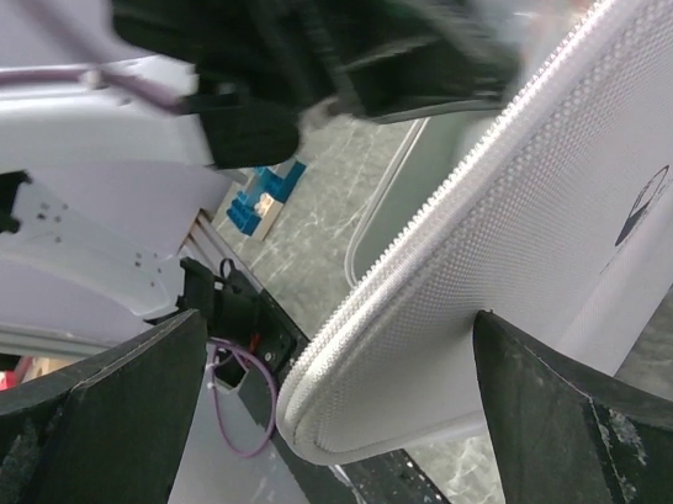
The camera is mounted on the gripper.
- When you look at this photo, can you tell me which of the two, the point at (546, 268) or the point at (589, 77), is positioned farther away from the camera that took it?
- the point at (546, 268)
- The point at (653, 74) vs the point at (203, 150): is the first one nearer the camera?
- yes
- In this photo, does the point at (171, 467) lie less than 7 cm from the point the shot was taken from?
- no
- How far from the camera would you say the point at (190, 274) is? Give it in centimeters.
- 57.5 cm
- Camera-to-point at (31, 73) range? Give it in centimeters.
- 30.4 cm
